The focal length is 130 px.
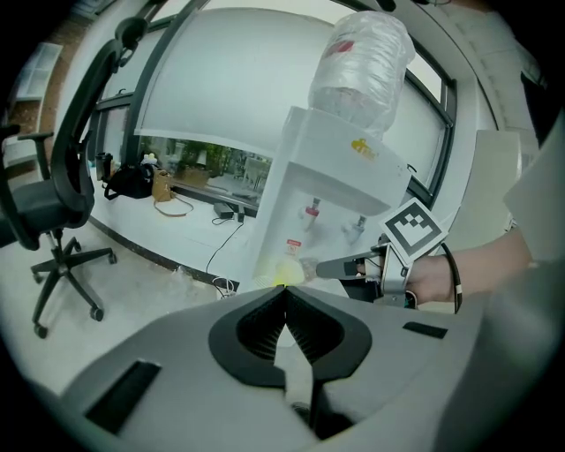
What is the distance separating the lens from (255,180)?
923mm

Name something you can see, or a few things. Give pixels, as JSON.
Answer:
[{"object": "water dispenser", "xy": [336, 185]}]

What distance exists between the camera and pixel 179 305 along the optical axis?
52.2cm

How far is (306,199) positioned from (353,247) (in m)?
0.181

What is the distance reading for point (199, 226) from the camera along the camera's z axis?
57.3cm

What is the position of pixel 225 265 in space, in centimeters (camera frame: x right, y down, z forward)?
(-30.0, 21.1, 64.3)

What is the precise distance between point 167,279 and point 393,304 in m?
0.979

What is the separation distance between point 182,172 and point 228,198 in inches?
18.70

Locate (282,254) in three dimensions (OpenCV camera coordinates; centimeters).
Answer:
(-0.2, 7.5, 32.7)

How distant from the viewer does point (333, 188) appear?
26.6 centimetres

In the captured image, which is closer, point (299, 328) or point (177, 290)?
point (299, 328)

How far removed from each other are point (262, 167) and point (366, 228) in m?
0.792

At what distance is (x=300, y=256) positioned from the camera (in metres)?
0.331

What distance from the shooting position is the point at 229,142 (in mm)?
739

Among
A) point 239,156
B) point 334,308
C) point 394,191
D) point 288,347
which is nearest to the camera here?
point 334,308

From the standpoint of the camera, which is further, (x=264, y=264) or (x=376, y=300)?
(x=264, y=264)

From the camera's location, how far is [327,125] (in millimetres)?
191

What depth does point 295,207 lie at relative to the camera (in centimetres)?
28.2
